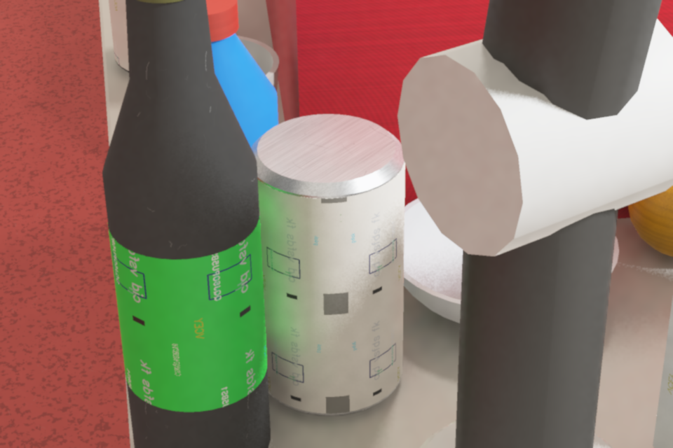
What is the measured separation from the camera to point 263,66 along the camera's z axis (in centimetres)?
76.0

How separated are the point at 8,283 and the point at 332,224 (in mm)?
1327

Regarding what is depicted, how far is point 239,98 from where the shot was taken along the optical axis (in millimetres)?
653

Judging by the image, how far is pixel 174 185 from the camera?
544 mm

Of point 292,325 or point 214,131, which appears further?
point 292,325

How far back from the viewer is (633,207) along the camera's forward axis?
0.746 m

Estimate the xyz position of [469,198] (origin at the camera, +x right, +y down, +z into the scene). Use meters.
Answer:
(0.043, -0.008, 0.472)

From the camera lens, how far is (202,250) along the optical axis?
55.7 cm

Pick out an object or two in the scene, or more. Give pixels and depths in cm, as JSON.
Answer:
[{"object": "can", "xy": [331, 262], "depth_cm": 60.6}]

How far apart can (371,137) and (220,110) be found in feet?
0.306

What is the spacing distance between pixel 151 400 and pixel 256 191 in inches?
3.96

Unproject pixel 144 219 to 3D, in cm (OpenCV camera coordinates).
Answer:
(-7.2, -0.2, 55.1)

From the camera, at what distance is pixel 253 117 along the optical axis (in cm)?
65.7

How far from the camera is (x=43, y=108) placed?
88.63 inches

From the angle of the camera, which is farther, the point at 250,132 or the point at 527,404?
the point at 250,132

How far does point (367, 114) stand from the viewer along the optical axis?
740 mm

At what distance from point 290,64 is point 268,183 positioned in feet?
0.651

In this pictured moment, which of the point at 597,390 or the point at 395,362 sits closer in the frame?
the point at 597,390
